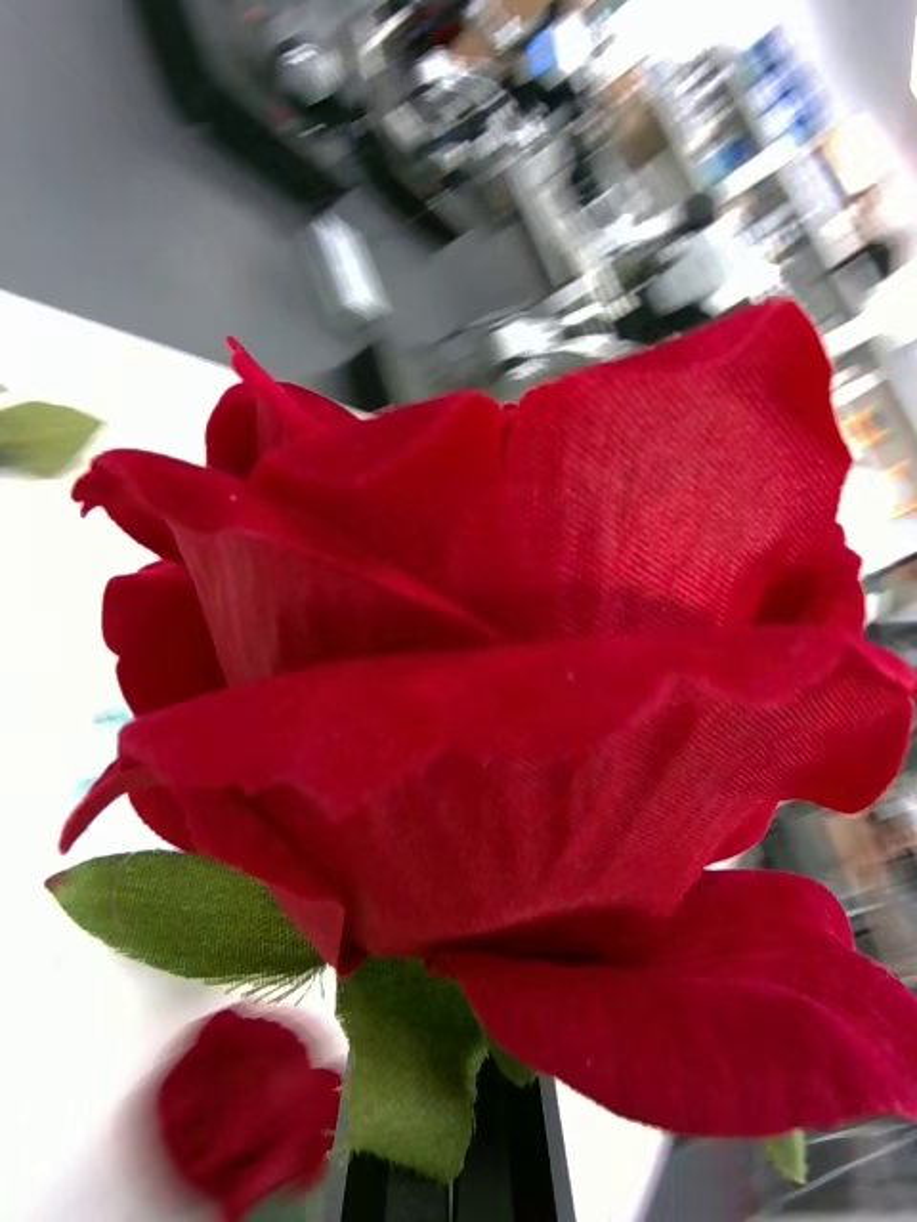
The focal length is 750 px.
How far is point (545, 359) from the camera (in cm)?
219.8
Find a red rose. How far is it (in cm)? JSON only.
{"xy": [247, 1110], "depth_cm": 29.4}
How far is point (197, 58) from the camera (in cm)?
220.7
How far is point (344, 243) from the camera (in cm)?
277.7
